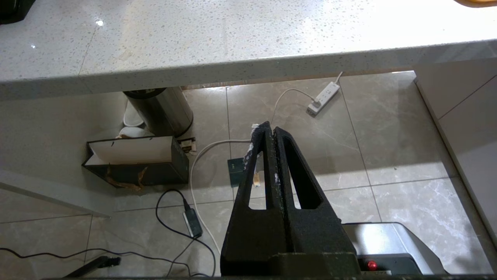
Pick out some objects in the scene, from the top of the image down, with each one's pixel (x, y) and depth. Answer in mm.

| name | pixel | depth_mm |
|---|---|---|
| white power strip | [324, 97] | 1267 |
| metal trash can | [165, 111] | 1073 |
| black plastic object | [195, 228] | 1026 |

